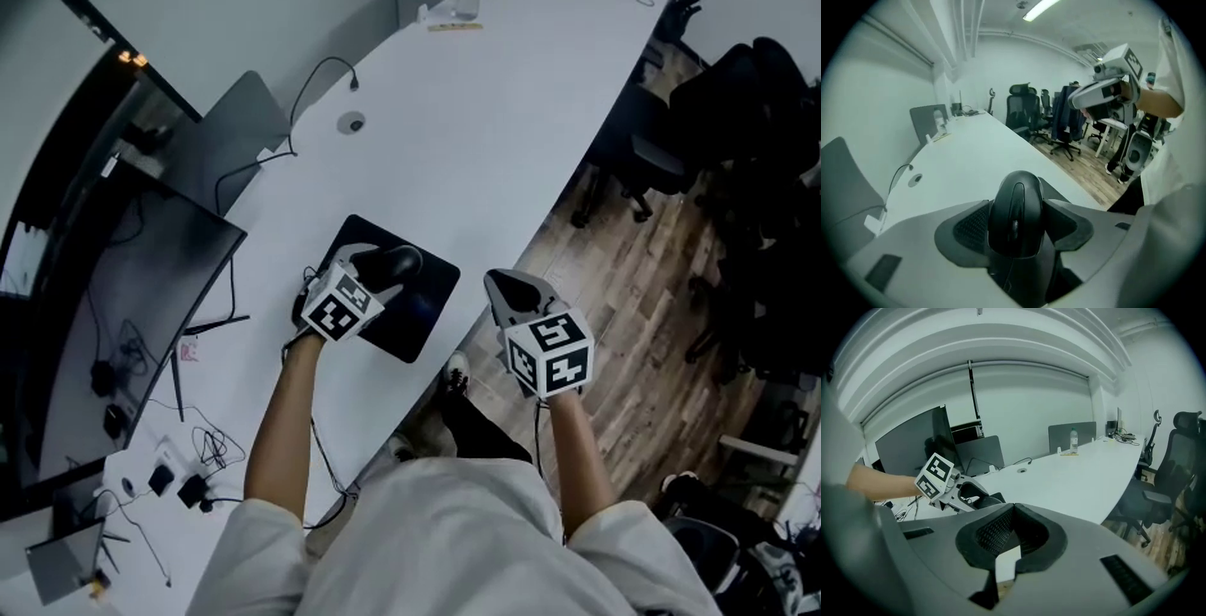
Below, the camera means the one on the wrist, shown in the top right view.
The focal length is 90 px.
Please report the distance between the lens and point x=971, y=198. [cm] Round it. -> The camera is 19 centimeters from point x=971, y=198.
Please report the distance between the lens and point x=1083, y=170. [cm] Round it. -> The camera is 126 centimeters from point x=1083, y=170.
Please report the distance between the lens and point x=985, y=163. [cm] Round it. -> The camera is 30 centimeters from point x=985, y=163.
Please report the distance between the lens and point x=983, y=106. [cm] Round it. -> The camera is 226 centimeters from point x=983, y=106.
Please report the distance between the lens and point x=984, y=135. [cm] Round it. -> The camera is 53 centimeters from point x=984, y=135.
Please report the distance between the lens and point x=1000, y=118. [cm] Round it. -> The camera is 260 centimeters from point x=1000, y=118.
